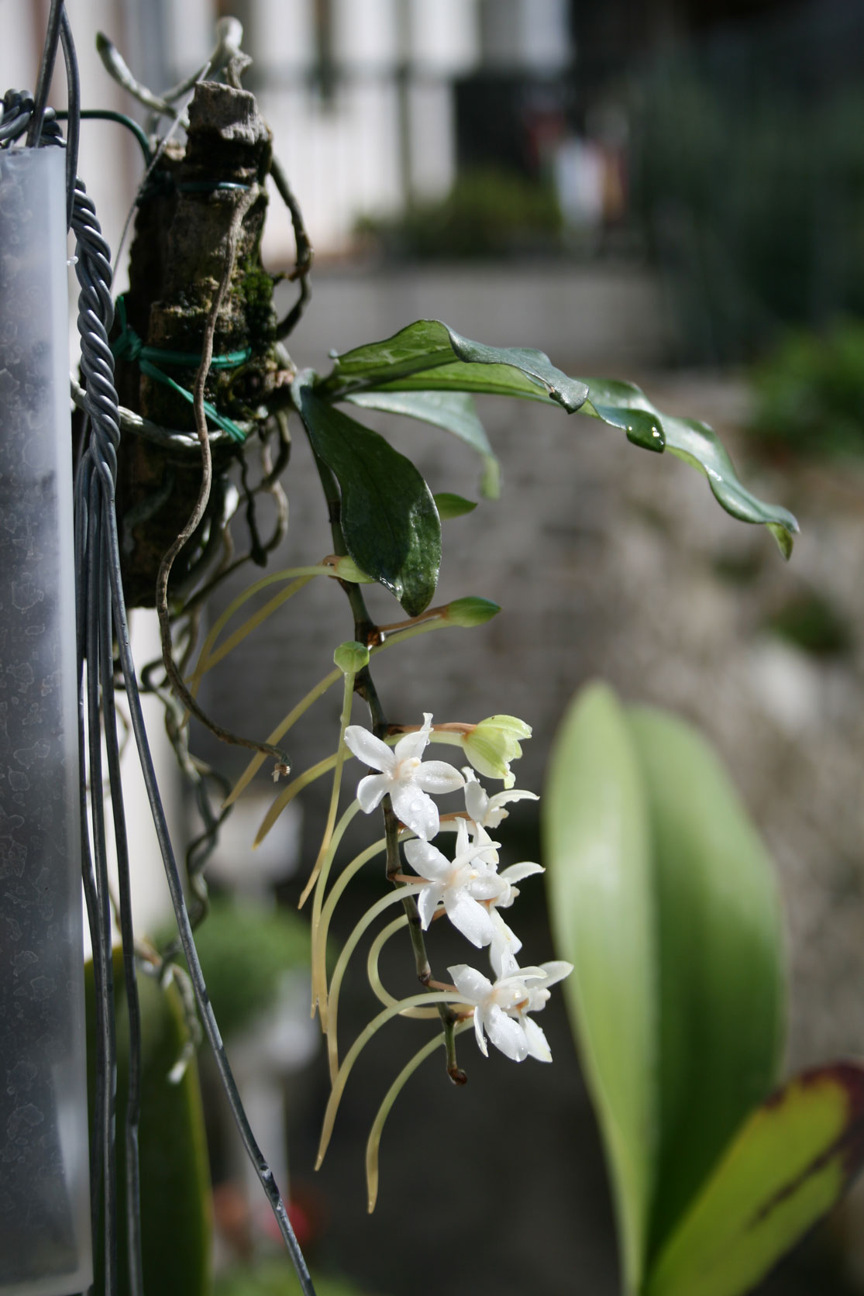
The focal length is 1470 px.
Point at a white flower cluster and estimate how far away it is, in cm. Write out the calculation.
Position in the image: (464, 877)
Endpoints: (410, 735), (539, 1059)
Apparent span = √((539 - 410)² + (1059 - 735)²) = 349 px
True span ≈ 6.5 cm
Depth = focal length · true span / apparent span = 1470 · 6.5 / 349 = 27.4 cm
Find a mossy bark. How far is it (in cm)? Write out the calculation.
Position in the image: (183, 319)
Endpoints: (152, 603), (225, 86)
Apparent span = √((225 - 152)² + (603 - 86)²) = 522 px
True span ≈ 10.9 cm
Depth = focal length · true span / apparent span = 1470 · 10.9 / 522 = 30.7 cm
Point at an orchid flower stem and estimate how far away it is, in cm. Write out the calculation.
Position in the image: (374, 711)
Endpoints: (312, 446), (447, 1027)
Apparent span = √((447 - 312)² + (1027 - 446)²) = 596 px
True span ≈ 11.9 cm
Depth = focal length · true span / apparent span = 1470 · 11.9 / 596 = 29.4 cm
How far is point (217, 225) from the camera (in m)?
0.300
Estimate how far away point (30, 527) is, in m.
0.275
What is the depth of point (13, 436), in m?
0.272
